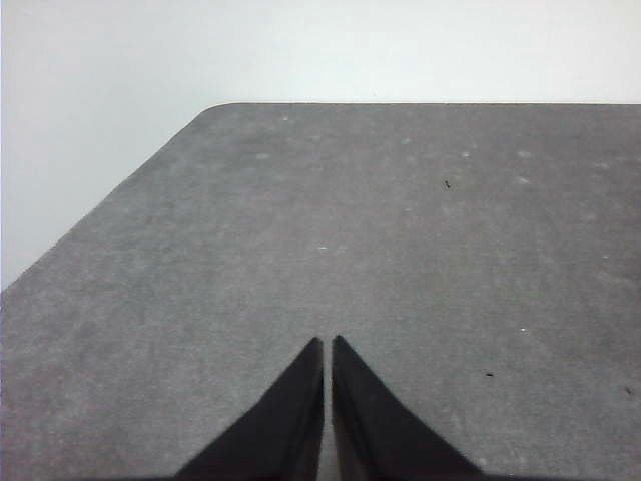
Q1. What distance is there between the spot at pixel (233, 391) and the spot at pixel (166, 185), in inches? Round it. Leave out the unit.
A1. 11

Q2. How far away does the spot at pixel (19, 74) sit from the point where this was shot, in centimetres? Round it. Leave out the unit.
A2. 72

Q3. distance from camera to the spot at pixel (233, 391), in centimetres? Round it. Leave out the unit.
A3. 25

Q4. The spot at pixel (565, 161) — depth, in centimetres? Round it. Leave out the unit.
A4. 49

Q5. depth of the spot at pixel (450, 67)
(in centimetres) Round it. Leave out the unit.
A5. 65

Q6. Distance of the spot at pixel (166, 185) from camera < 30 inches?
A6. yep

